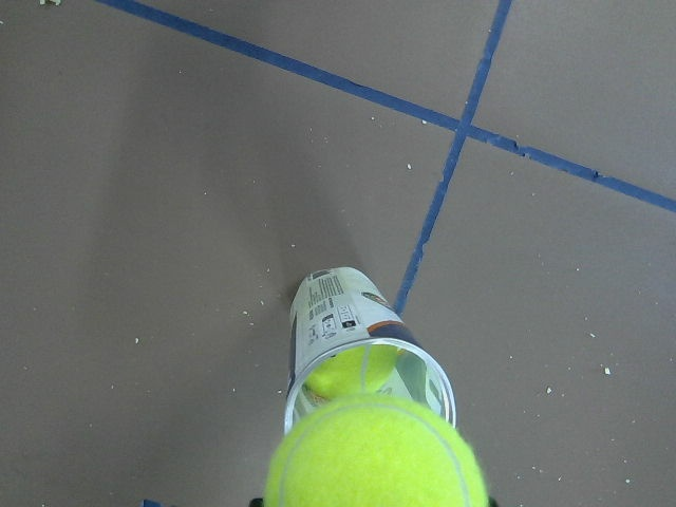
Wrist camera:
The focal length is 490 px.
1. Of the two, the surface at (119, 114) and the surface at (612, 430), which is closest to the camera? Use a full sentence.
Out of the surface at (119, 114) and the surface at (612, 430), closest to the camera is the surface at (119, 114).
2. Looking at this photo, what's the depth of the surface at (331, 183) in meters? Use a full sentence.
The z-distance from the camera to the surface at (331, 183) is 0.402m.
3. Tell me the distance from the viewpoint to the surface at (304, 143). Answer in meters. Use a full sentence.
Seen from the camera, the surface at (304, 143) lies at a depth of 0.396m.
4. dist the surface at (90, 22) to the surface at (119, 114) in meters? Use a full sentence.
Taking depth into account, the surface at (90, 22) and the surface at (119, 114) are 0.070m apart.
5. For this image, determine the depth of the surface at (90, 22). Answer in meters. Use a full sentence.
The camera is separated from the surface at (90, 22) by 0.370m.
